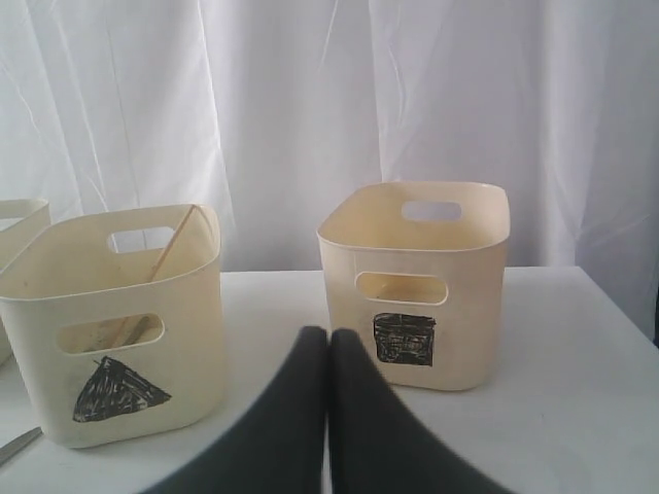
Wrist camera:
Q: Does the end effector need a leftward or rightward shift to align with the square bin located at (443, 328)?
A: right
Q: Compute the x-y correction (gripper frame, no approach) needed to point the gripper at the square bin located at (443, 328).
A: 10.5 cm to the right / 16.7 cm down
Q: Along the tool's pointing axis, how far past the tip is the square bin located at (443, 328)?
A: around 28.5 cm
